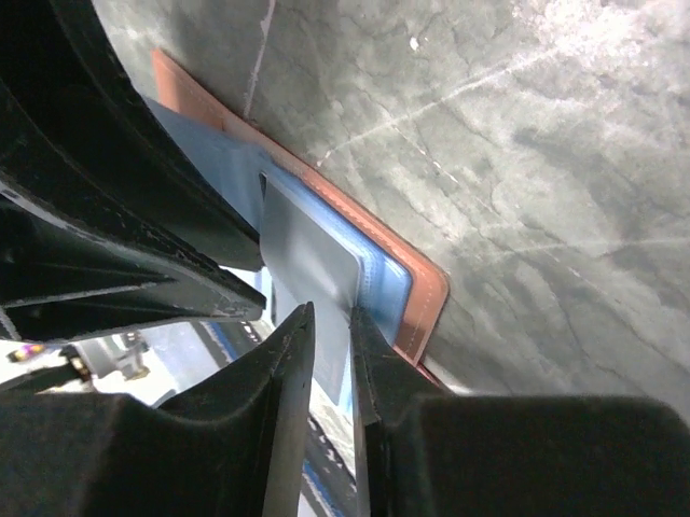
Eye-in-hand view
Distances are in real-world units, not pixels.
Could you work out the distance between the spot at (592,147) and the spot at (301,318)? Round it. About 8 centimetres.
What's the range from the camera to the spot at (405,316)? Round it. About 14 centimetres.
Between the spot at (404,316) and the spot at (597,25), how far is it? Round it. About 9 centimetres.
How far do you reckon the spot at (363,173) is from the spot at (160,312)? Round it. About 9 centimetres.
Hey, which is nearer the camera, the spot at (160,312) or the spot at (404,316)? The spot at (404,316).
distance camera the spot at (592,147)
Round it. About 8 centimetres.
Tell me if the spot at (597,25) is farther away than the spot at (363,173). Nope.
